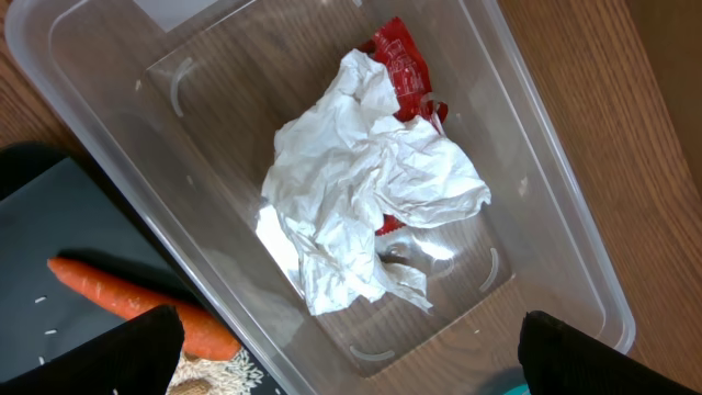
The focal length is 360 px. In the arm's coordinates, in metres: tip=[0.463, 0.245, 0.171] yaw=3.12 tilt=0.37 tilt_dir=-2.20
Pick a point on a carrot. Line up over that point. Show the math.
Carrot: pixel (121, 296)
Going straight down, the gripper lands at: (305, 218)
Error right in the image ≈ -0.118 m
Error up in the image ≈ -0.053 m
Image right, in the arm's axes = (cos(yaw), sin(yaw)) = (cos(3.12), sin(3.12)) = (-1.000, 0.022)
Image up, in the arm's axes = (-sin(yaw), cos(yaw)) = (-0.022, -1.000)
Move = error right × image right + error up × image up = -0.118 × (-1.000, 0.022) + (-0.053) × (-0.022, -1.000) = (0.119, 0.050) m
Target = tip + move = (0.463, 0.245) + (0.119, 0.050) = (0.582, 0.295) m
Distance to move = √(0.119² + 0.050²) = 0.129 m
Lined up before the move (within 0.02 m)? 0.129 ≥ 0.02, so no
